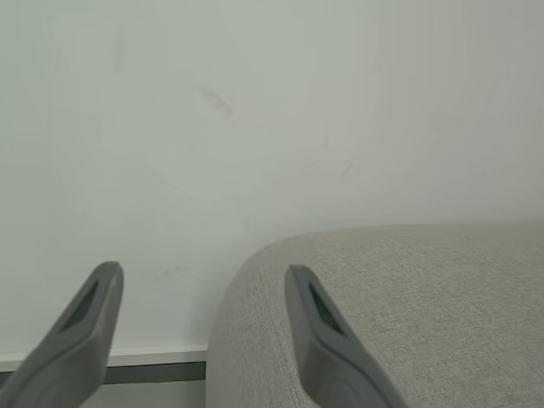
The estimated depth of the point at (388,123) from the camera is 52.1 cm.
Between the point at (531,296) and the point at (94,342), the lens is nearest to the point at (94,342).
The point at (178,80) lies at roughly 44.2 cm from the camera.
